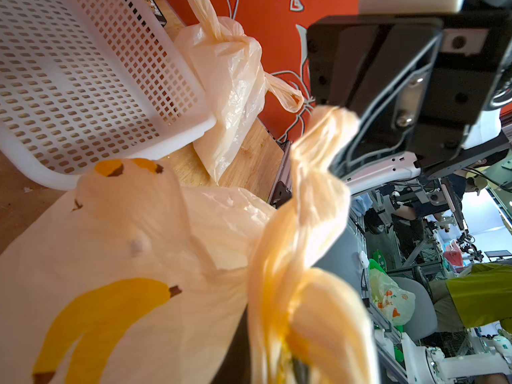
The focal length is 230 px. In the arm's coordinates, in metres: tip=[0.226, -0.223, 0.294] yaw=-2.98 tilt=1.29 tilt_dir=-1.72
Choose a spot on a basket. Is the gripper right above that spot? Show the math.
Basket: at (70, 69)
Where the gripper would land: (88, 348)
Offset right in the image ~ -0.166 m
Offset up in the image ~ 0.308 m
Image right, in the arm's axes = (cos(yaw), sin(yaw)) = (cos(-2.98), sin(-2.98)) = (-0.987, -0.161)
Image up, in the arm's axes = (-sin(yaw), cos(yaw)) = (0.161, -0.987)
Move = offset right * image right + offset up * image up = -0.166 * (-0.987, -0.161) + 0.308 * (0.161, -0.987) = (0.213, -0.277) m
New position = tip + move = (0.226, -0.223) + (0.213, -0.277) = (0.439, -0.500) m
Distance to move = sqrt(0.213**2 + (-0.277)**2) = 0.349 m
Lined up (within 0.02 m)? 0.349 >= 0.02, so no
